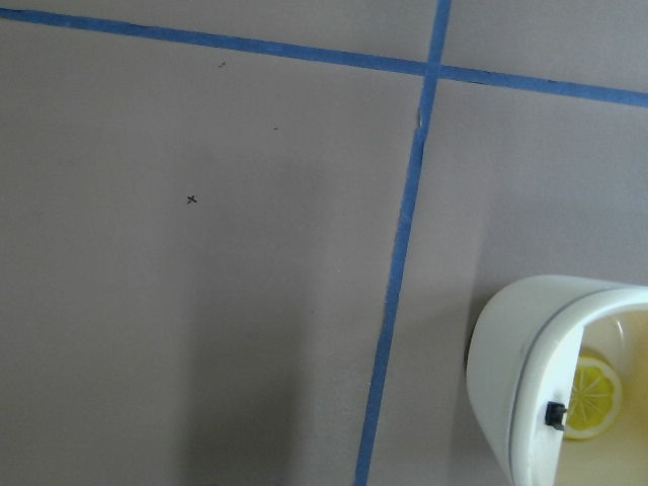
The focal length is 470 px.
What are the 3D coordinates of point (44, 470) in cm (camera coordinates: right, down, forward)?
(-22.9, 18.7, 37.9)

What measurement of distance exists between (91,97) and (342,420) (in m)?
0.32

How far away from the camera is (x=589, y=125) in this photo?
13.66 inches

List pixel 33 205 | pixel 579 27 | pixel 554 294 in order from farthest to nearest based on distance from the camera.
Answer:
pixel 33 205
pixel 579 27
pixel 554 294

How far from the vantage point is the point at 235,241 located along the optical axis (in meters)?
0.37

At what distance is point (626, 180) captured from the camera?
0.35 meters

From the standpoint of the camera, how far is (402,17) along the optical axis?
354 millimetres

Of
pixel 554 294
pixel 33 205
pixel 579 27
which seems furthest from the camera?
pixel 33 205

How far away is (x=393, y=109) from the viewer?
0.36 metres

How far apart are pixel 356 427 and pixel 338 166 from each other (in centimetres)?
20.2

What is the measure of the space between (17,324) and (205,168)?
0.20m

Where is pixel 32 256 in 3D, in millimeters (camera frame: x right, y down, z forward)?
(-236, 12, 376)

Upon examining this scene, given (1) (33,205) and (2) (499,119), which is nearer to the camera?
(2) (499,119)

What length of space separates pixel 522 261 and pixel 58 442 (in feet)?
1.30

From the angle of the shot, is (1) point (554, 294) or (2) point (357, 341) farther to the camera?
(2) point (357, 341)

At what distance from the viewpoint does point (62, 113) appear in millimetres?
373

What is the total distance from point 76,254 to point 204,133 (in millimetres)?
141

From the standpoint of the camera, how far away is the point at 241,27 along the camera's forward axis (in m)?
0.36

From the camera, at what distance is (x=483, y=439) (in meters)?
0.36

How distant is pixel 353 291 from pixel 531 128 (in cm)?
18.1

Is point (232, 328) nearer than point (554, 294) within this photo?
No

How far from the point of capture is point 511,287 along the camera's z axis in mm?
326

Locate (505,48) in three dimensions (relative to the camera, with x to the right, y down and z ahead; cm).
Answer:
(13.5, -14.5, 35.0)
